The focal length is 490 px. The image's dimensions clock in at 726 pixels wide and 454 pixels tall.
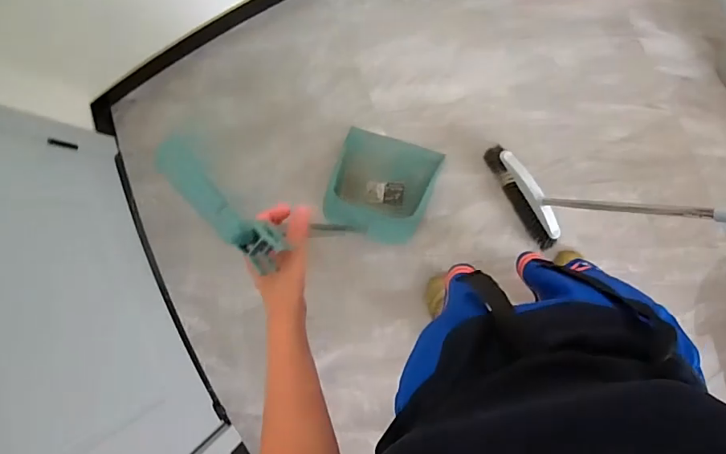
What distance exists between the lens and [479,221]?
1.284m

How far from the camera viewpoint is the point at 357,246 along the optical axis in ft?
4.533

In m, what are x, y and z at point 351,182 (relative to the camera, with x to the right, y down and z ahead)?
(-0.033, -0.121, 1.350)

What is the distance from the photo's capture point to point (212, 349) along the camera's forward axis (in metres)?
1.417

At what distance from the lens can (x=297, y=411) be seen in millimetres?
421

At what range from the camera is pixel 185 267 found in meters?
1.415

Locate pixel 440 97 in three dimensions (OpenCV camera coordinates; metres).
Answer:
(0.201, -0.348, 1.283)

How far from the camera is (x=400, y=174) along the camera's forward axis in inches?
51.74

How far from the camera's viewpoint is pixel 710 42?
119.0 centimetres

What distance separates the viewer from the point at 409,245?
1343 millimetres

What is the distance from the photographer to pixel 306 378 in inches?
17.94

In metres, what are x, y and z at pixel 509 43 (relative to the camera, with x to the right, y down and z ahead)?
(0.392, -0.518, 1.263)

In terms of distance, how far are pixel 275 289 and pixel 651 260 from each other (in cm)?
118.1
